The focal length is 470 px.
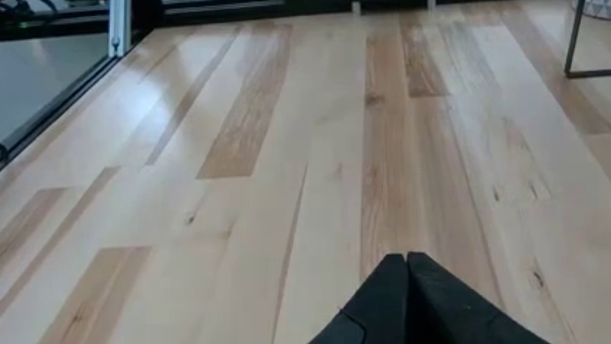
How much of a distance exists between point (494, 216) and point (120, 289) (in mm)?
239

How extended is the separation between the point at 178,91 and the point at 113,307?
0.986 ft

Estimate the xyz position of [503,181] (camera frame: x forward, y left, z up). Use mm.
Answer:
(323, -143, -7)

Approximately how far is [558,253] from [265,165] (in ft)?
0.744

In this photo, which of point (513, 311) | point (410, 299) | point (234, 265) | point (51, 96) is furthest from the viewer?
point (51, 96)

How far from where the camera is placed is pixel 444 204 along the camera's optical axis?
31.3 cm

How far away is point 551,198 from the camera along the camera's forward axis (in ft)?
0.985

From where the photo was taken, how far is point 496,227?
286 mm

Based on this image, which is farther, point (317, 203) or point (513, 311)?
point (317, 203)

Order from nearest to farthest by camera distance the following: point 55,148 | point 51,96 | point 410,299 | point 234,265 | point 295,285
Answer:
point 410,299 → point 295,285 → point 234,265 → point 55,148 → point 51,96

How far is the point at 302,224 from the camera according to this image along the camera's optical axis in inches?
12.57

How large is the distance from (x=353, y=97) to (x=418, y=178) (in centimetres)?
14.9

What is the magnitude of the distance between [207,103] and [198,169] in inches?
4.91

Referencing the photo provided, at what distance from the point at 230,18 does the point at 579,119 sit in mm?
518

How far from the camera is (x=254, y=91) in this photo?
50.8 centimetres

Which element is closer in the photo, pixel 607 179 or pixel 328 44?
pixel 607 179

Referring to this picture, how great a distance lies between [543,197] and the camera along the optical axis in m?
0.302

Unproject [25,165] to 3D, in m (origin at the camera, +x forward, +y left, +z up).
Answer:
(0.446, 0.243, 0.005)

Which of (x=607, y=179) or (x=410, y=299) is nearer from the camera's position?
(x=410, y=299)

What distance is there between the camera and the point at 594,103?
391mm

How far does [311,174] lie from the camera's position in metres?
0.366

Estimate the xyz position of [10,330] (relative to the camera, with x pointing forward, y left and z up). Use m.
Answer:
(0.284, 0.166, -0.090)

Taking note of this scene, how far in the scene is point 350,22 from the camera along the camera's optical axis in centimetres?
65.2
